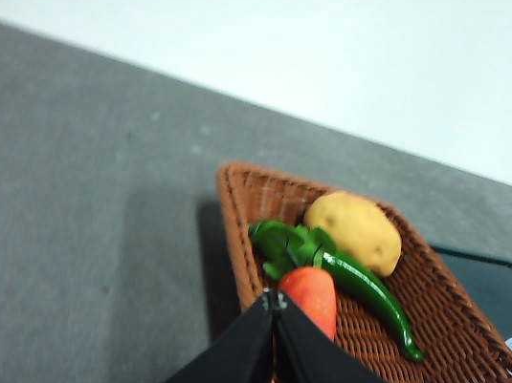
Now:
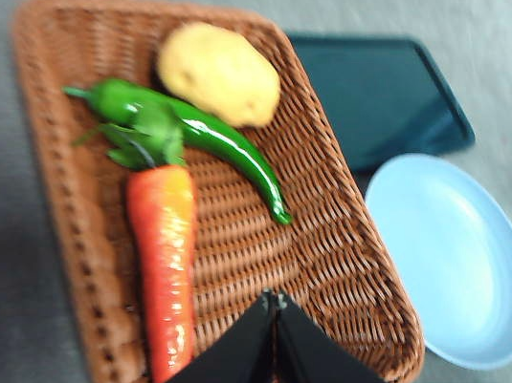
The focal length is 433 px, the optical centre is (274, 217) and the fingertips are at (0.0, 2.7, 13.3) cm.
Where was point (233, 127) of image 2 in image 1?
[364, 267]
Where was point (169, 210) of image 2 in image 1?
[314, 296]
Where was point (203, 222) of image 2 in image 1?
[337, 337]
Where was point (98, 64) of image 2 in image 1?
[260, 214]
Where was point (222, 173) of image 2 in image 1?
[355, 309]
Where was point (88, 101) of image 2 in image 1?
[252, 230]
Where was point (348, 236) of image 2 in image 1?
[491, 370]
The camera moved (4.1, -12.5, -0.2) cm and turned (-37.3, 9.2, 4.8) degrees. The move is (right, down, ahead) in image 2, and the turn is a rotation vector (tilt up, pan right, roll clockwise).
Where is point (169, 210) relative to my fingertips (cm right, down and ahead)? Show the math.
Match in image 1: (314, 296)
Lens distortion: small
Without the rotation = (314, 296) rotated by (37.3, -9.2, -4.8) degrees = (236, -4)
Shift in y = -4 - 210 = -214 px
Pixels from centre = -4 - 217 = -221 px
Depth = (focal length * move down - pixels from centre * move ahead) / shift = (433 * (-12.5) - (-221) * (-0.2)) / (-214) = (-5412.5 - 44.2) / (-214) = -5456.7 / (-214) = 25.5 cm
Right of the camera = (x - centre x) * depth / focal length = (169 - 274) * 25.5 / 433 = -6.2 cm
Down from the camera = (y - centre y) * depth / focal length = (210 - 217) * 25.5 / 433 = -0.4 cm
From the fingertips = (right, down, depth) - fingertips = (-6.2, -0.4, 25.5) - (0.0, 2.7, 13.3) = (-6.2, -3.1, 12.2) cm
Between the fingers? no
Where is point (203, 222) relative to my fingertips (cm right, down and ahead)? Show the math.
Match in image 1: (337, 337)
Lens distortion: small
Without the rotation = (337, 337) rotated by (37.3, -9.2, -4.8) degrees = (263, 41)
Shift in y = 41 - 222 = -181 px
Pixels from centre = 41 - 217 = -176 px
Depth = (focal length * move down - pixels from centre * move ahead) / shift = (433 * (-12.5) - (-176) * (-0.2)) / (-181) = (-5412.5 - 35.2) / (-181) = -5447.7 / (-181) = 30.1 cm
Right of the camera = (x - centre x) * depth / focal length = (203 - 274) * 30.1 / 433 = -4.9 cm
Down from the camera = (y - centre y) * depth / focal length = (222 - 217) * 30.1 / 433 = 0.3 cm
From the fingertips = (right, down, depth) - fingertips = (-4.9, 0.3, 30.1) - (0.0, 2.7, 13.3) = (-4.9, -2.4, 16.8) cm
Between the fingers? no
